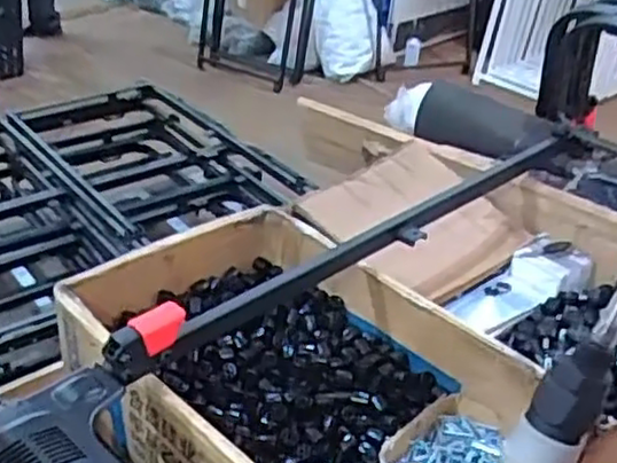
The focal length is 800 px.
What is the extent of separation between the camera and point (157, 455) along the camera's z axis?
0.819 m

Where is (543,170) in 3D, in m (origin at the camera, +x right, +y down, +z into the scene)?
(0.360, -0.092, 1.283)

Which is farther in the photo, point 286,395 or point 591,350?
point 286,395

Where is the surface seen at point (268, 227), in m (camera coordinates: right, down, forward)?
(-0.056, -0.004, 1.103)

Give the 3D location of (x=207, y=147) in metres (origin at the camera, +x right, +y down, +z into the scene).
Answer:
(-0.313, -0.255, 2.461)

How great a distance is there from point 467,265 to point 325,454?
1.302 feet

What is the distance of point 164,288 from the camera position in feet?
3.391

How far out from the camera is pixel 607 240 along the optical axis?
1.152 meters

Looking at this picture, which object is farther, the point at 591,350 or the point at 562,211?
the point at 562,211

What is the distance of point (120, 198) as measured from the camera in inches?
104.05

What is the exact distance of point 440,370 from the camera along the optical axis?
3.139ft

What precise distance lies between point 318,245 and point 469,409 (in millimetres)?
293

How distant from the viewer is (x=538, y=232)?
1.212m

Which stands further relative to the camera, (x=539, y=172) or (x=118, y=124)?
(x=118, y=124)

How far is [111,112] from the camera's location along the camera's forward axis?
2.769m

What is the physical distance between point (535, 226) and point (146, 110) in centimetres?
183.1

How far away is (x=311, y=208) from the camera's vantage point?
46.28 inches

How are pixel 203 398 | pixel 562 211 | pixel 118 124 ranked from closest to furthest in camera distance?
1. pixel 203 398
2. pixel 562 211
3. pixel 118 124

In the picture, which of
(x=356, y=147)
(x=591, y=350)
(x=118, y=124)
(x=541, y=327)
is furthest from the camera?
(x=118, y=124)

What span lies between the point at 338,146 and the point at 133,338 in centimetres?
79.2

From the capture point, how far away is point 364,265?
0.990 m

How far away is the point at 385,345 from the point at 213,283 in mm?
251

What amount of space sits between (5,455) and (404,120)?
3.720 ft
